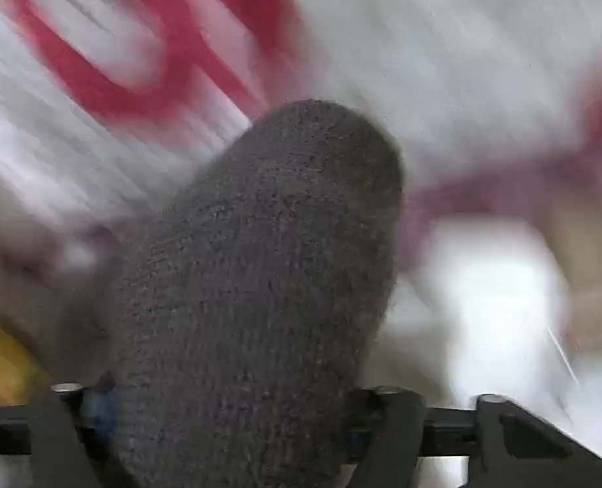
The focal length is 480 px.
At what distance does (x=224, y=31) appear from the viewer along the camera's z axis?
8.88 inches

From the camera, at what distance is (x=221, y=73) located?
0.804 feet

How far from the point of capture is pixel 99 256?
406 mm

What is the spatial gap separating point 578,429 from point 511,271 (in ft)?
0.293

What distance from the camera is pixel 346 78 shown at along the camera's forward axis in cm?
22.0

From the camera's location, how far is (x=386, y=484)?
0.063 meters

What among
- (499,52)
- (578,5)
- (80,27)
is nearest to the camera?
(578,5)

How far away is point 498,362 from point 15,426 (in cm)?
18.1

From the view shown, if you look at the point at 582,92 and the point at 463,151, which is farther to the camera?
the point at 463,151

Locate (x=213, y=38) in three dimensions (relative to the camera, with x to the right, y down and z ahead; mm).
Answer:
(-42, -106, 232)

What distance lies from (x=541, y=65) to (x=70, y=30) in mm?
275

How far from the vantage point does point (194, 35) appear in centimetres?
23.6

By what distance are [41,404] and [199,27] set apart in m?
0.207

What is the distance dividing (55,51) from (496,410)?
0.334m

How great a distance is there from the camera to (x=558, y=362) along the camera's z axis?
0.237m

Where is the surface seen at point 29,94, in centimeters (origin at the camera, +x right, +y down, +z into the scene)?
(-21.1, -12.3, 33.1)

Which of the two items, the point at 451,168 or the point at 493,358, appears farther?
the point at 451,168

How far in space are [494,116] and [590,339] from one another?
13.6cm

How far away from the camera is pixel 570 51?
17.2 cm

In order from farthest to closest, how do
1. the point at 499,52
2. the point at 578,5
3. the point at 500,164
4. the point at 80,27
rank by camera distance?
1. the point at 80,27
2. the point at 500,164
3. the point at 499,52
4. the point at 578,5

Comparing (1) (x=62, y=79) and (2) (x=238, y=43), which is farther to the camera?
(1) (x=62, y=79)

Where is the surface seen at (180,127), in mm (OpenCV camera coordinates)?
(-73, -73, 290)

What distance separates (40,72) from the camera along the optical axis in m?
0.310
